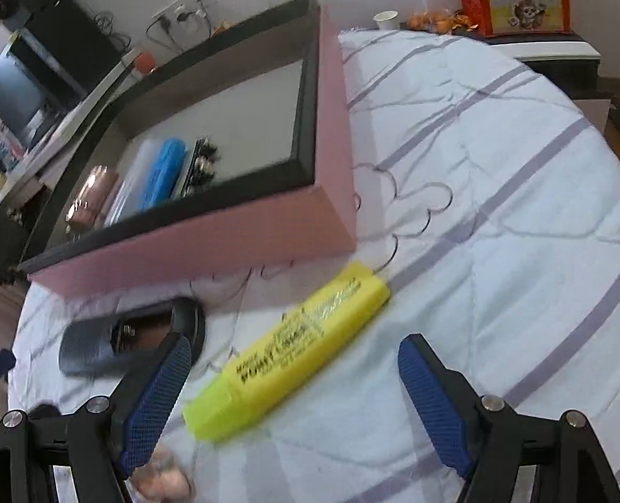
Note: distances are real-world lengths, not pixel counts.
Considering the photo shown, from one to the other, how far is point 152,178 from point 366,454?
0.776 feet

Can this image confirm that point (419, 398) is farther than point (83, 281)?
No

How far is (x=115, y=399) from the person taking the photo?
0.07 metres

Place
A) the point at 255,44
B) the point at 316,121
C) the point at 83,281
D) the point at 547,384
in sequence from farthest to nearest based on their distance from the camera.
the point at 255,44 > the point at 83,281 > the point at 316,121 > the point at 547,384

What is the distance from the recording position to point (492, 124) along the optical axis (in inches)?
5.91

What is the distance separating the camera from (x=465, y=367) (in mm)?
103

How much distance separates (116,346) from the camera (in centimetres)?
16.6

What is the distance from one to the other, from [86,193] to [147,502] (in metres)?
0.23

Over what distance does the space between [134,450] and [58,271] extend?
7.87 inches

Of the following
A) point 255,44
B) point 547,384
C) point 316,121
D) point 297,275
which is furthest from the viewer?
point 255,44

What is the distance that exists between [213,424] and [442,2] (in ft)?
3.69

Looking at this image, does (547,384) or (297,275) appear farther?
(297,275)

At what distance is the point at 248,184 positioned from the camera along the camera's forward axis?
11.8 cm

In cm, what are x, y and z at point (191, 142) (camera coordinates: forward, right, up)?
(26.5, -10.4, 9.7)

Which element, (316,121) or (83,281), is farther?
(83,281)

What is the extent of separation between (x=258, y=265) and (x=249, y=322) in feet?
0.10

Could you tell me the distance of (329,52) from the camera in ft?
0.66

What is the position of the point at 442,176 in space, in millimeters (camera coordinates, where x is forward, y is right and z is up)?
(148, 65, 37)

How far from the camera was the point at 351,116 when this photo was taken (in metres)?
0.20

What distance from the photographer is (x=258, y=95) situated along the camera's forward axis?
0.858 feet

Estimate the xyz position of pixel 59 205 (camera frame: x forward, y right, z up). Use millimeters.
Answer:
(255, -249, 47)

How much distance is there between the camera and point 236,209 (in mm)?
128

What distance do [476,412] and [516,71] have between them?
20.8cm
